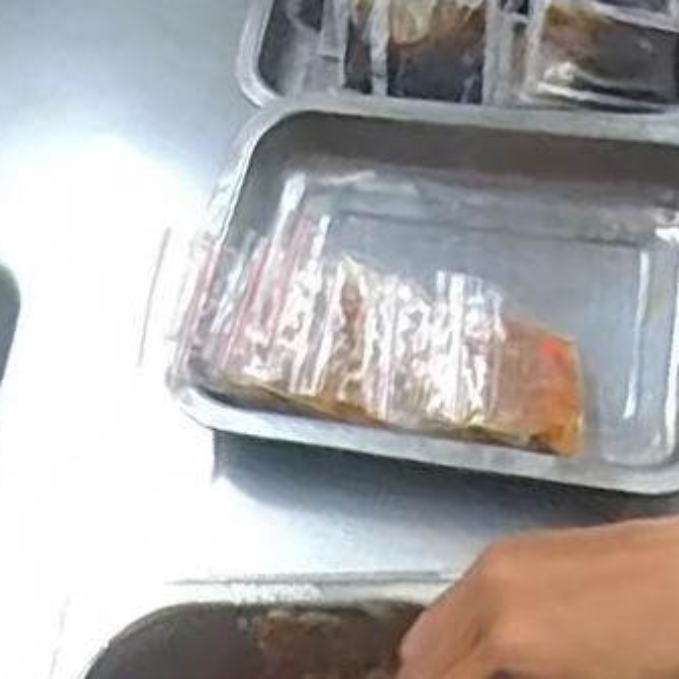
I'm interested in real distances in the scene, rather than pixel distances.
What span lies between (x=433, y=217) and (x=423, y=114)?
0.177 ft

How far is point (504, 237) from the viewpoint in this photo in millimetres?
620

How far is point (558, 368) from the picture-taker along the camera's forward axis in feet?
1.824

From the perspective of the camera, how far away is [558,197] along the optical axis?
61.5cm

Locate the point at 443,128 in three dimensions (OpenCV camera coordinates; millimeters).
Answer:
(53, -108, 614)

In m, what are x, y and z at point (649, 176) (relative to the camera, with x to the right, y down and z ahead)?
(0.157, -0.082, 0.602)

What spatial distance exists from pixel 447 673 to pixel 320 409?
20.0 centimetres

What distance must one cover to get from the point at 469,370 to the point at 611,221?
5.30 inches

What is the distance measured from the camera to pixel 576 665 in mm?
346

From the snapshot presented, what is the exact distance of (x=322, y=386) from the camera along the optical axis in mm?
566

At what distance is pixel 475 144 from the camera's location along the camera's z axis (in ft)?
2.020

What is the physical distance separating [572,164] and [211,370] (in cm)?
20.9

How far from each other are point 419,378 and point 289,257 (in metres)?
0.088

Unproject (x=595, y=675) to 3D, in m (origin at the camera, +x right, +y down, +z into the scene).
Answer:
(0.071, 0.092, 0.346)

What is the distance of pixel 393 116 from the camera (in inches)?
24.36

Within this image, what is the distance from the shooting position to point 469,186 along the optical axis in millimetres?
625

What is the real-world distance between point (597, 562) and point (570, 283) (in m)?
0.263

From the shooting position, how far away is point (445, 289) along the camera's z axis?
0.546 metres
